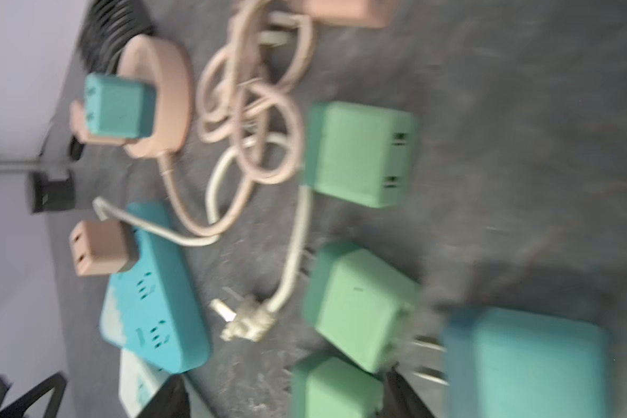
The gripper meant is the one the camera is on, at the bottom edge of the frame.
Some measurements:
Question: Tell me how much farther the gripper must advance to line up with the triangular blue power strip seen at (152, 319). Answer in a sentence.
Answer: The approach depth from the fingertips to the triangular blue power strip seen at (152, 319) is about 16.8 cm.

Question: Estimate the vertical offset, in the end effector's frame, from the end-effector axis to the teal plug seen at (117, 99). Answer in a sentence.
Answer: From the hand camera's perspective, the teal plug seen at (117, 99) is offset from the gripper centerline by 2.9 cm up.

Question: Please say if the teal charger seen at (527, 366) is on the left or right of the tool. Answer in a sentence.
Answer: Measured against the claw, the teal charger seen at (527, 366) lies right.

Question: How deep is the teal plug seen at (117, 99) relative to the fingertips, in the gripper's pointing direction? Answer in a sentence.
Answer: Along the gripper's pointing direction, the teal plug seen at (117, 99) lies ahead of the fingertips by 21.2 cm.

